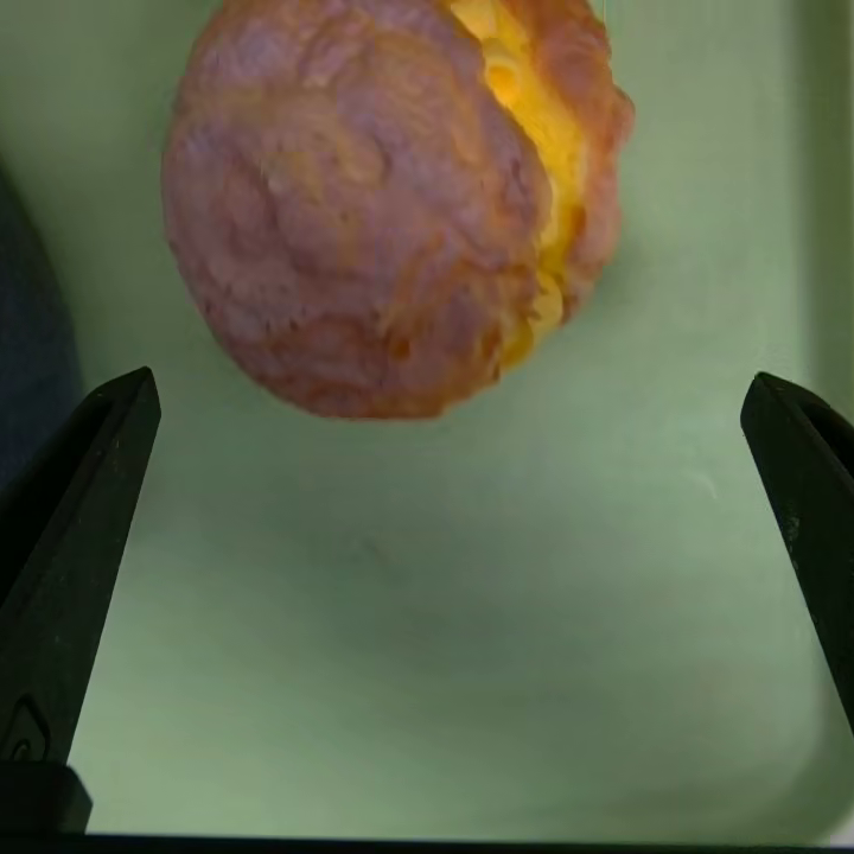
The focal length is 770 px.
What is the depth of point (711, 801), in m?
0.213
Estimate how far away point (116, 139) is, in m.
0.155
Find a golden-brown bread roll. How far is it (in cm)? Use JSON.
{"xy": [399, 132], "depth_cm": 10.0}
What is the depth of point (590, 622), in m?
0.192
